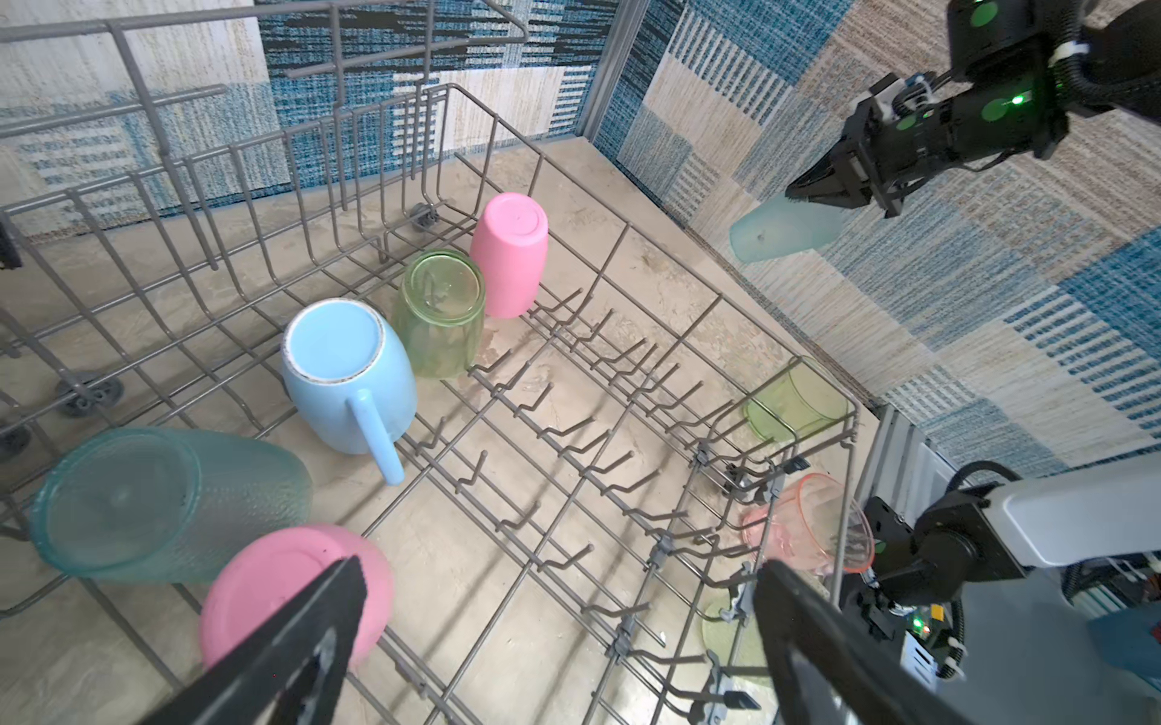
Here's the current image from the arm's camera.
Query: Which vertical edge of the picture, left or right, is furthest from the light-blue mug?
Result: Right.
Query: To check whether a tray fits between them, you run a ruler from the light-blue mug toward the dimpled translucent teal cup seen at x=155, y=502. Which way in the picture does it point, right or left?
Result: Left.
Query: Trimming a strip off just one side edge, which side, left or right, would you crop to cut out the pink cup seen at x=510, y=240 but keep the dimpled translucent teal cup seen at x=155, y=502?
Result: Right.
Query: Were the photo printed and hung upside down on a wall, which of the dimpled translucent teal cup seen at x=155, y=502 or the light-blue mug would be seen nearer the ceiling?
Result: The dimpled translucent teal cup.
Query: If the image is revealed gradually from the bottom up, which of the dimpled translucent teal cup seen at x=155, y=502 or the pink cup seen at x=510, y=240 appears first?
Result: The dimpled translucent teal cup.
